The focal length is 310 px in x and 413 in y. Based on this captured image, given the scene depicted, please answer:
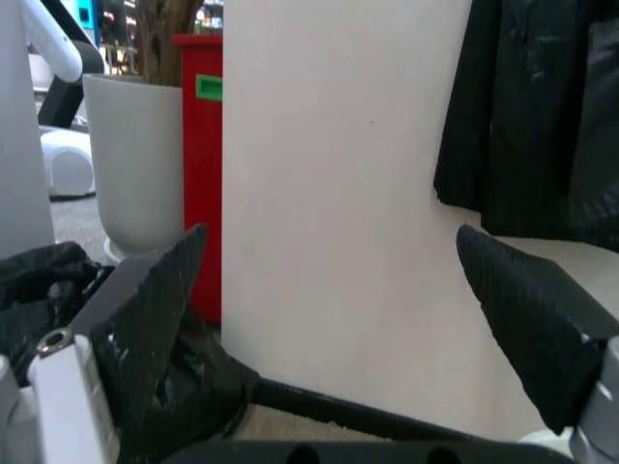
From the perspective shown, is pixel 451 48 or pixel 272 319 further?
pixel 272 319

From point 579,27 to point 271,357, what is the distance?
647 millimetres

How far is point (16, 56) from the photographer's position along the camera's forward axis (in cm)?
75.8

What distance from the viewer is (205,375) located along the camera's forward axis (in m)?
0.566

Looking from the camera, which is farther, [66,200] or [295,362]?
[66,200]

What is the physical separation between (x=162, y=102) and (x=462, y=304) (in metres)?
0.780

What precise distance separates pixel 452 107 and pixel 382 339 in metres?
0.339

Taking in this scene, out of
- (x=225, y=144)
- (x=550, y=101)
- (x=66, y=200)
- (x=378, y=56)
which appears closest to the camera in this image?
(x=550, y=101)

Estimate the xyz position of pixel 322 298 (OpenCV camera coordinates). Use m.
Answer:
(0.030, 0.093, 0.625)

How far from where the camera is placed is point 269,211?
0.607 m

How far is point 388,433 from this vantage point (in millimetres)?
649

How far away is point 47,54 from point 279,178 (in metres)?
1.459

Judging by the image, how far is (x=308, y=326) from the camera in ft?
2.118

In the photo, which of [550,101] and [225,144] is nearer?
[550,101]

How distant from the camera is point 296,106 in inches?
21.77

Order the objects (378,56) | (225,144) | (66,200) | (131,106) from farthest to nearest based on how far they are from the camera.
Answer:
1. (66,200)
2. (131,106)
3. (225,144)
4. (378,56)

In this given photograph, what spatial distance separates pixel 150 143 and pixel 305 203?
492 millimetres

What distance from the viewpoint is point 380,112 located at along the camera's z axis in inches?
20.81

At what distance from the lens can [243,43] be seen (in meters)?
0.545

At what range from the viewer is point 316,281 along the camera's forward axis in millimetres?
620

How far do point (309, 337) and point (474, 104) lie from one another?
433 mm

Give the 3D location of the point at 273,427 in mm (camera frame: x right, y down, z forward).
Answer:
(-72, 303, 663)

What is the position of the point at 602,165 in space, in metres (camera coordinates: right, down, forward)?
(0.405, -0.073, 0.431)
